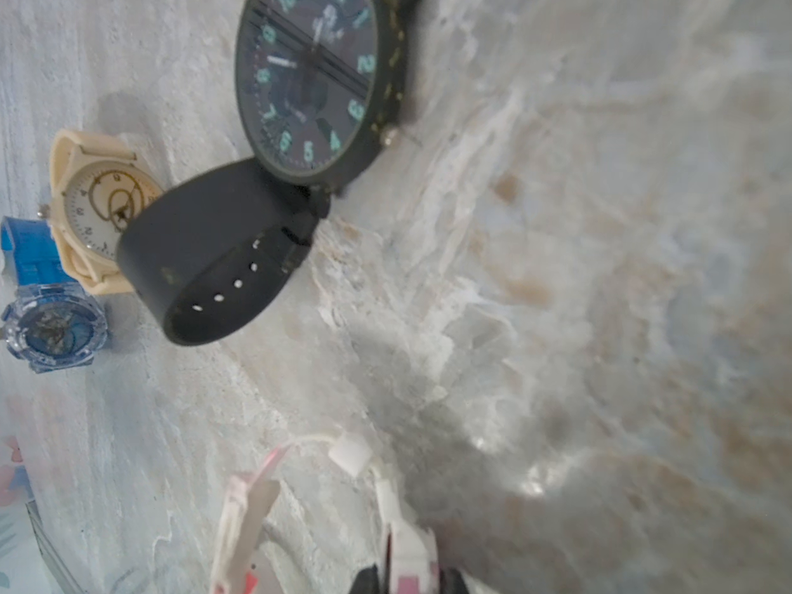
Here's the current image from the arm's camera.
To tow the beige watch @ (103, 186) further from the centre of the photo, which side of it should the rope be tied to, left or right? left
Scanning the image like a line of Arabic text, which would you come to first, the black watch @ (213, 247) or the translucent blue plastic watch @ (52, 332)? the black watch
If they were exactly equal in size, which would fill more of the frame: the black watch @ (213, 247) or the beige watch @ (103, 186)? the black watch
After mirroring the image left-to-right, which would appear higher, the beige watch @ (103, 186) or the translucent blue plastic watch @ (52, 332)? the beige watch
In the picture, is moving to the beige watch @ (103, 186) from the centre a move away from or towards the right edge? away from
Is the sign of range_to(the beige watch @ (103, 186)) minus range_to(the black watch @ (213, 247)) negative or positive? positive
